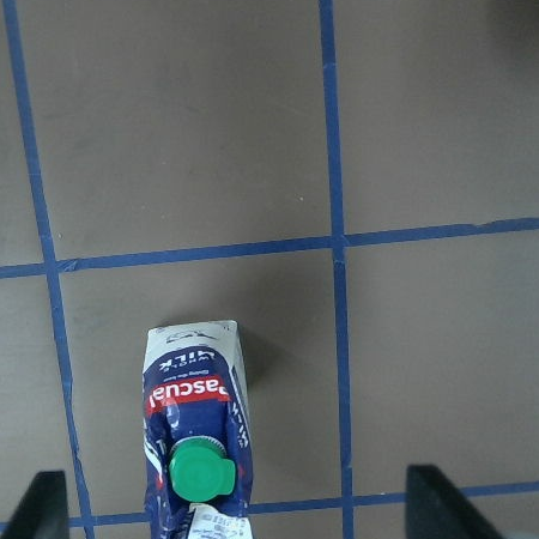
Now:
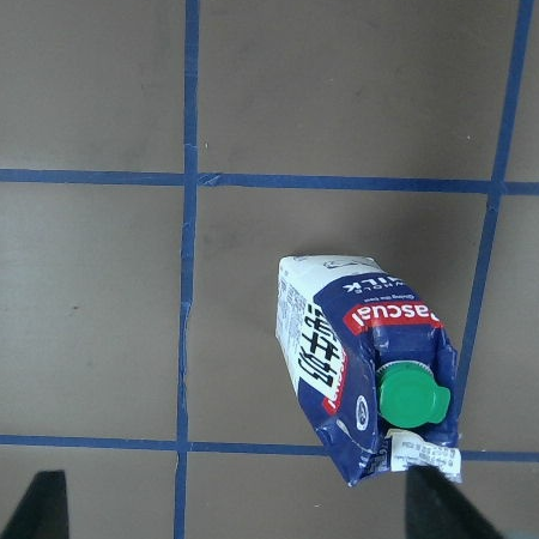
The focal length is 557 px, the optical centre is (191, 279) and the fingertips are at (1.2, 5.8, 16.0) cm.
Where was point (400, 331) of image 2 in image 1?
[190, 408]
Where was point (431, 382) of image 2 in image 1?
[215, 456]
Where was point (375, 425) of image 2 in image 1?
[168, 503]
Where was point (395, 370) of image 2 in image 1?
[182, 448]
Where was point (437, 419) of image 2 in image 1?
[227, 491]
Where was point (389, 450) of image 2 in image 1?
[190, 525]
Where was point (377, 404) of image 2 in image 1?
[168, 482]
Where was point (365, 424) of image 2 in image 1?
[165, 502]
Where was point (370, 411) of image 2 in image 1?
[164, 489]
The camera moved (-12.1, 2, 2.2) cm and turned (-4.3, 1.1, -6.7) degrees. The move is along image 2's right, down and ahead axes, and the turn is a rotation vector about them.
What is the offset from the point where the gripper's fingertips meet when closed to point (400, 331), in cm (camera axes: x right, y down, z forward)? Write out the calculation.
Match in image 1: (190, 408)
Lens distortion: small
Corrected for the turn = (190, 408) rotated by (4.3, -1.1, 6.7) degrees = (167, 363)
Shift in x = 167 − 400 = -233 px
Pixels from centre = 167 − 191 = -24 px
Depth = (focal length × move right − pixels from centre × move ahead) ÷ shift = (557 × (-12.1) − (-24) × 2.2) ÷ (-233) = (-6739.7 − (-52.8)) ÷ (-233) = -6686.9 ÷ (-233) = 28.7 cm
Right of the camera = (x − centre x) × depth ÷ focal length = (400 − 191) × 28.7 ÷ 557 = 10.8 cm
Down from the camera = (y − centre y) × depth ÷ focal length = (331 − 279) × 28.7 ÷ 557 = 2.7 cm
Offset = (right, down, depth) − fingertips = (10.8, 2.7, 28.7) − (1.2, 5.8, 16.0) = (9.6, -3.1, 12.7) cm
Is that point where the fingertips would close? no
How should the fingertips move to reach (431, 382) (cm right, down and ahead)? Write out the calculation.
Match in image 1: (215, 456)
Lens distortion: small
Corrected for the turn = (215, 456) rotated by (4.3, -1.1, 6.7) degrees = (186, 412)
Shift in x = 186 − 431 = -245 px
Pixels from centre = 186 − 191 = -5 px
Depth = (focal length × move right − pixels from centre × move ahead) ÷ shift = (557 × (-12.1) − (-5) × 2.2) ÷ (-245) = (-6739.7 − (-11)) ÷ (-245) = -6728.7 ÷ (-245) = 27.5 cm
Right of the camera = (x − centre x) × depth ÷ focal length = (431 − 191) × 27.5 ÷ 557 = 11.8 cm
Down from the camera = (y − centre y) × depth ÷ focal length = (382 − 279) × 27.5 ÷ 557 = 5.1 cm
Offset = (right, down, depth) − fingertips = (11.8, 5.1, 27.5) − (1.2, 5.8, 16.0) = (10.6, -0.7, 11.5) cm
Is that point where the fingertips would close? no
